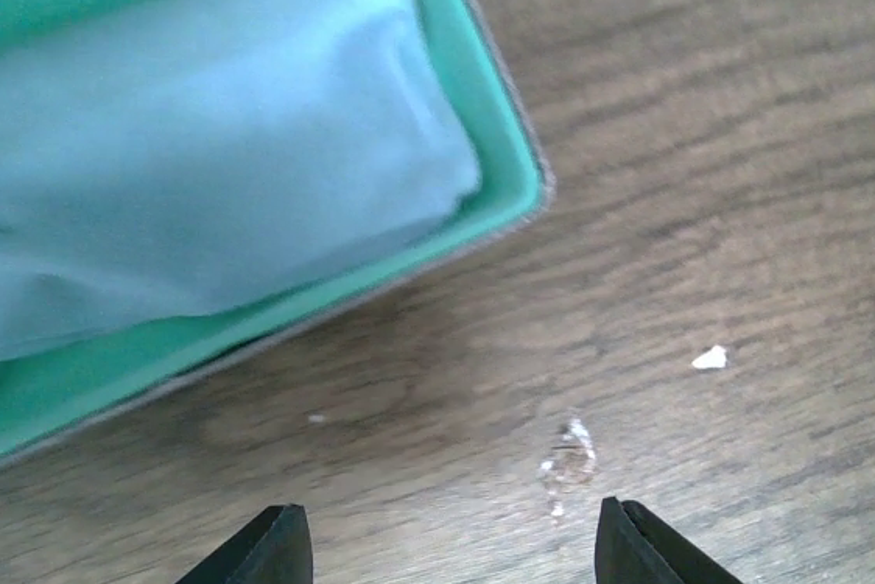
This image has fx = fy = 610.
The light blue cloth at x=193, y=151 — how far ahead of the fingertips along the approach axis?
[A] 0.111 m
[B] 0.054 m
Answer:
[B] 0.054 m
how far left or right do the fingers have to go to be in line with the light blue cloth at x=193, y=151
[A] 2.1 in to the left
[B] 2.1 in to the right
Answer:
[A] 2.1 in to the left
